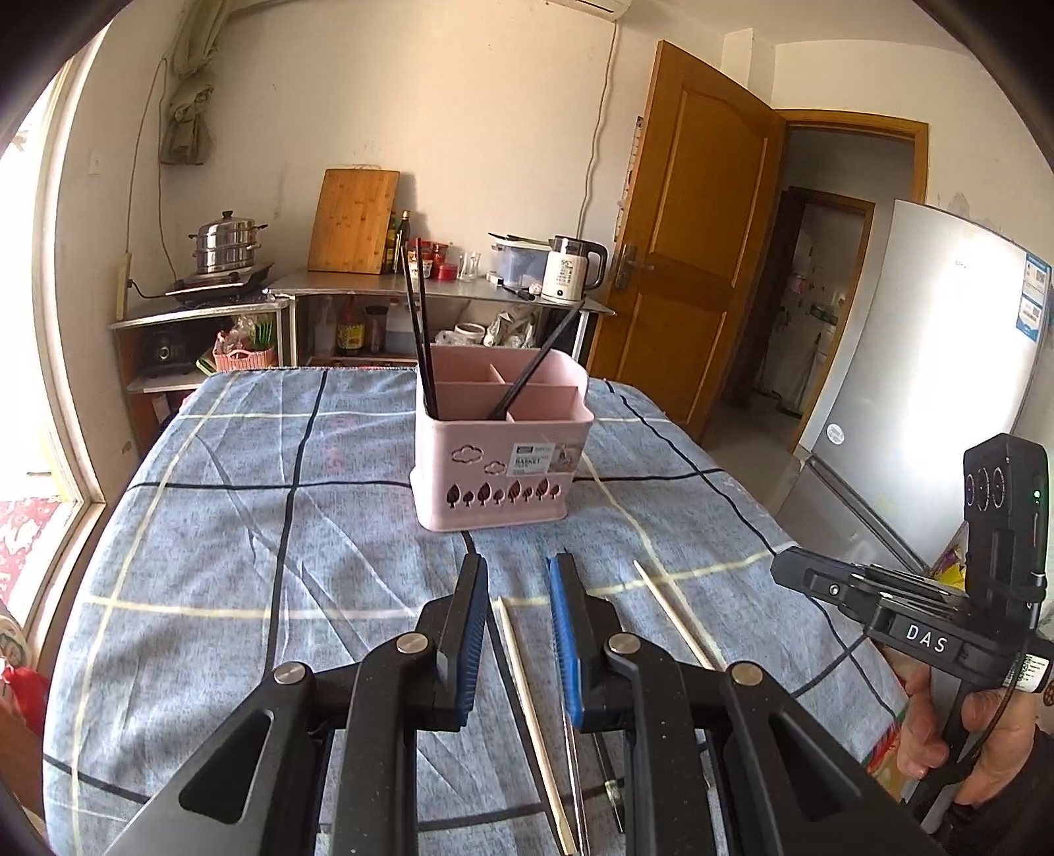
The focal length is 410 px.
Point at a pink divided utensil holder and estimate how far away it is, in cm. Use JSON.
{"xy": [481, 473], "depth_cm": 34.0}
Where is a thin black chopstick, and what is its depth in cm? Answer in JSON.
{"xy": [514, 390], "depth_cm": 34.6}
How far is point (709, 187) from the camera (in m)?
1.262
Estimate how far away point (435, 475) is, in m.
0.329
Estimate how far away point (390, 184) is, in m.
1.241
